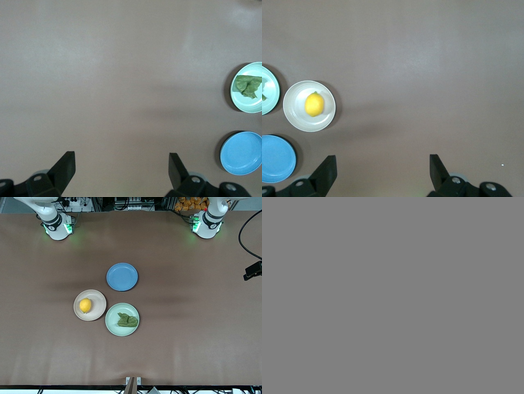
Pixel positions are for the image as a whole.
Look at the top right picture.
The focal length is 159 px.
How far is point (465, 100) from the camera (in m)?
0.63
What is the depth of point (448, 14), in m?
0.59
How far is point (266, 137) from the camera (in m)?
0.62
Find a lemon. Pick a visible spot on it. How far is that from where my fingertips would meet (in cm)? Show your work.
Where the fingertips would meet: pixel (383, 156), depth ≈ 16.4 cm
Lemon: pixel (314, 104), depth ≈ 56.0 cm
Ahead = object depth - fingertip depth = 56.0 - 16.4 = 39.6 cm
Right of the fingertips ≈ -27.1 cm
Down from the fingertips ≈ -4.1 cm
Total distance = sqrt(ahead^2 + right^2 + down^2) = sqrt(39.6^2 + (-27.1)^2 + (-4.1)^2) = 48.2 cm
